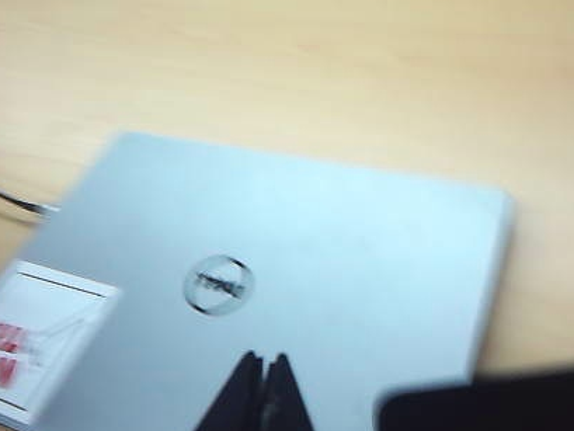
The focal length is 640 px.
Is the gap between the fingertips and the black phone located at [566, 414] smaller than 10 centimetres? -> No.
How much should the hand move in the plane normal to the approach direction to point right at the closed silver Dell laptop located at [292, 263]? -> In the gripper's own frame, pointing the fingers straight at the closed silver Dell laptop located at [292, 263] calls for a shift of 0.019 metres left and 0.200 metres down.
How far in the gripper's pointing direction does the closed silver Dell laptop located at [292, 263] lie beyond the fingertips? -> For the fingertips to be even with the closed silver Dell laptop located at [292, 263], the arm must advance 0.239 metres.
